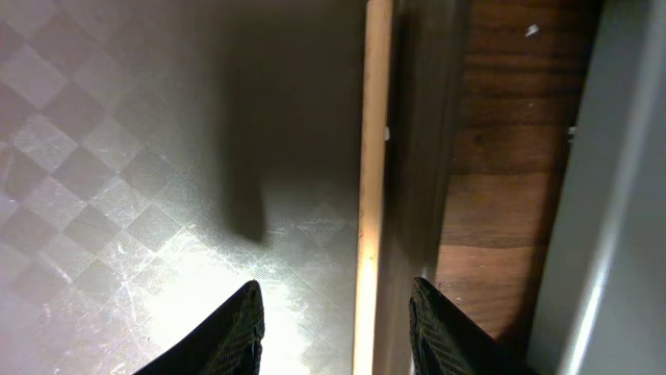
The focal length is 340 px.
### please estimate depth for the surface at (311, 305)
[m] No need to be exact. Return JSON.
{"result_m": 0.12}

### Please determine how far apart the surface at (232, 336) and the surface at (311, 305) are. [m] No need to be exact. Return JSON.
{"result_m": 0.06}

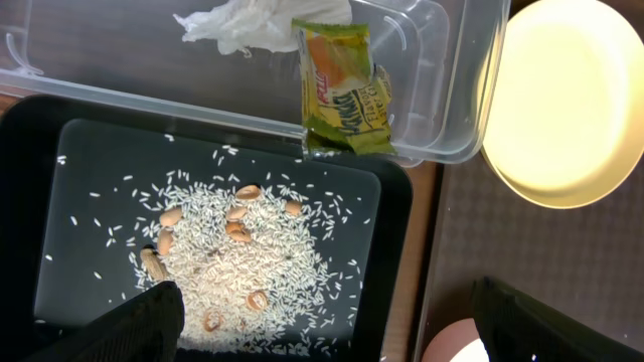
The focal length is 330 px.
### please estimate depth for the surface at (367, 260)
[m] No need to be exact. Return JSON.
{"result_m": 0.28}

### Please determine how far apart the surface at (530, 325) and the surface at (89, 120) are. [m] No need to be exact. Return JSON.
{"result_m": 0.28}

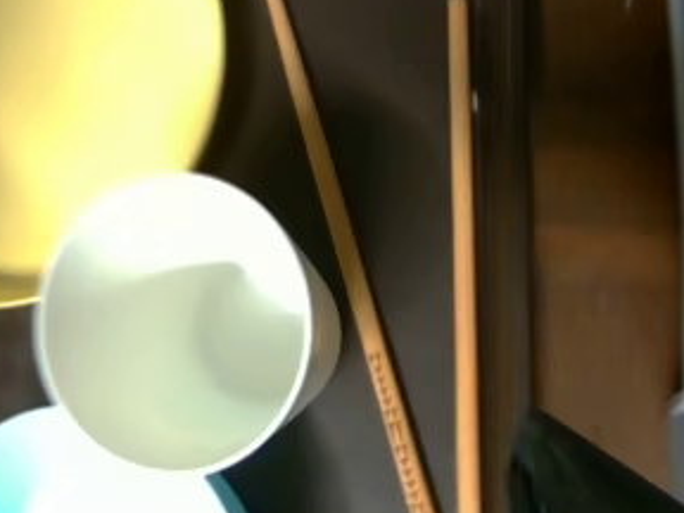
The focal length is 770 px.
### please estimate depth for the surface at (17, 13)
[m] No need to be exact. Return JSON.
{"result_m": 0.31}

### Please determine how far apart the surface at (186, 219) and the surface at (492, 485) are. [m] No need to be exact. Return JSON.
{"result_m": 0.12}

